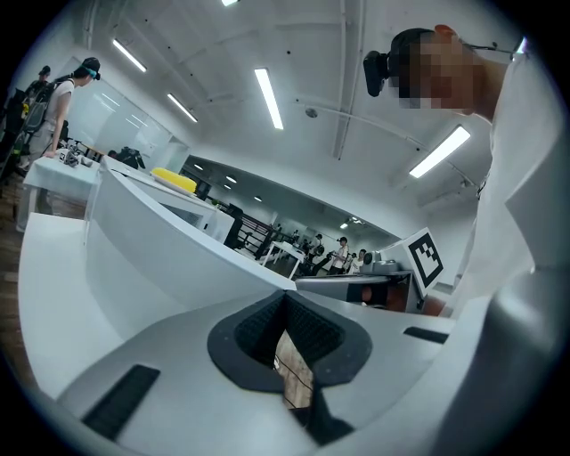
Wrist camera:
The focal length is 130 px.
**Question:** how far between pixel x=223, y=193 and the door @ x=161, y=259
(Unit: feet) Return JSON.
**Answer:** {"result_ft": 18.0}

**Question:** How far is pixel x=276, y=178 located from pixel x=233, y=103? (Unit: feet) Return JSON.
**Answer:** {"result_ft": 7.9}

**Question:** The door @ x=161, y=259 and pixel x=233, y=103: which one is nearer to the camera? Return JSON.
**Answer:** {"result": "door @ x=161, y=259"}

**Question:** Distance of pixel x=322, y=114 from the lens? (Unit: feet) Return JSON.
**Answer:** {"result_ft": 7.2}

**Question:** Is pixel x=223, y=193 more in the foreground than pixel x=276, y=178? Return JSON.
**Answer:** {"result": false}

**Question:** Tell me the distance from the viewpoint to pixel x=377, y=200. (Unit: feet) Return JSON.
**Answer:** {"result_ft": 9.4}

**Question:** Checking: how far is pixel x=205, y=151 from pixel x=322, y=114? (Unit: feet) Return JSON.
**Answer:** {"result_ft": 13.4}

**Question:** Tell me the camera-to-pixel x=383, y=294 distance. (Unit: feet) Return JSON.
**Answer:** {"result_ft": 0.4}

